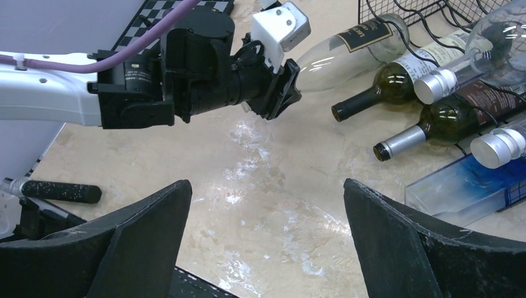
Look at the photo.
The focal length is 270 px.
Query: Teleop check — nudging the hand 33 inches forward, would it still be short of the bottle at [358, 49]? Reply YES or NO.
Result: NO
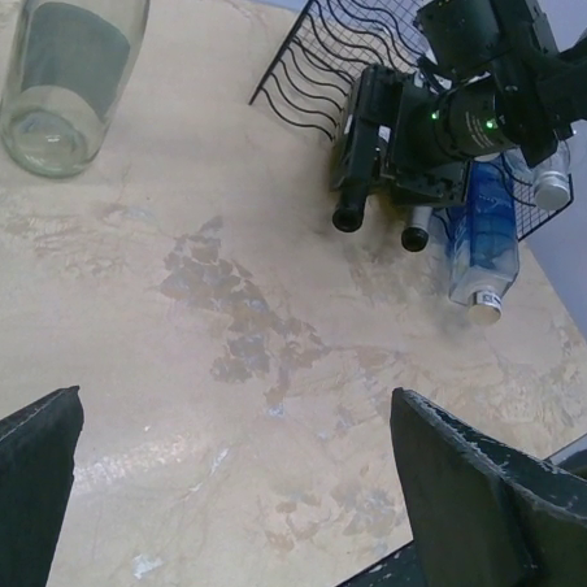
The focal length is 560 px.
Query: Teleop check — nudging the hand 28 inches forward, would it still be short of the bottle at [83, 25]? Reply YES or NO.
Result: NO
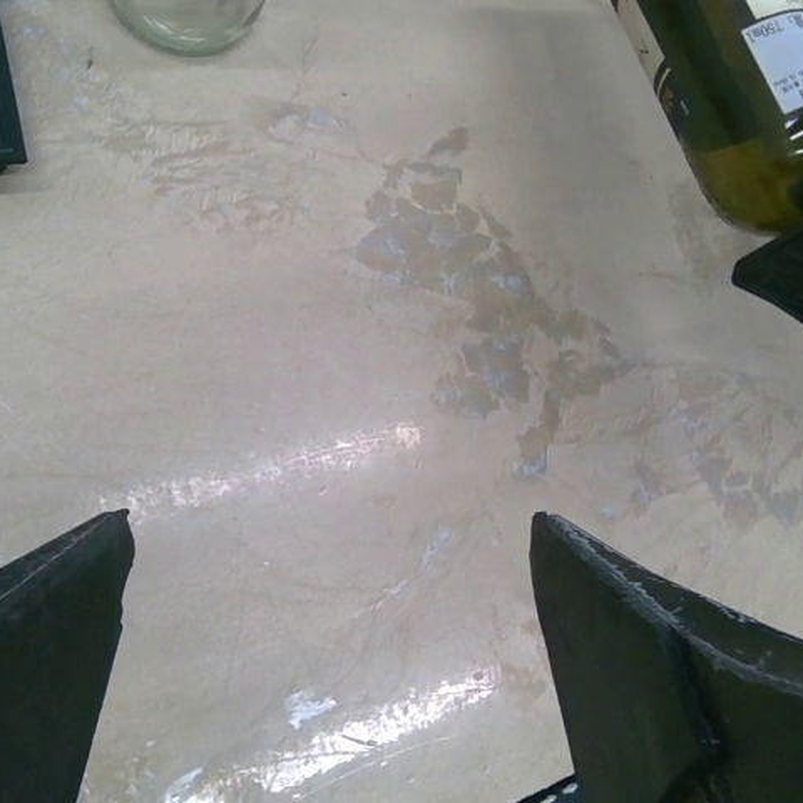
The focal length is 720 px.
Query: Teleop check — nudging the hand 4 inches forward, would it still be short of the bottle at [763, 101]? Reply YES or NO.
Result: YES
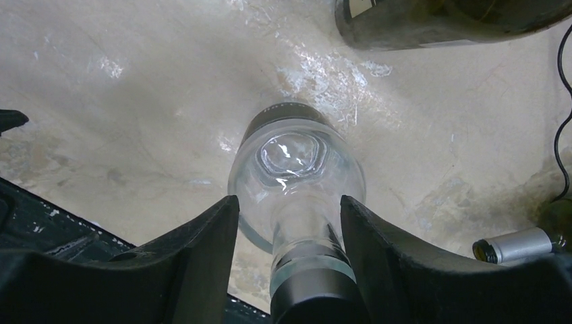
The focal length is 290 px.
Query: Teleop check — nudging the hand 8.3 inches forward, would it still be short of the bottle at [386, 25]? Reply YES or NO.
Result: NO
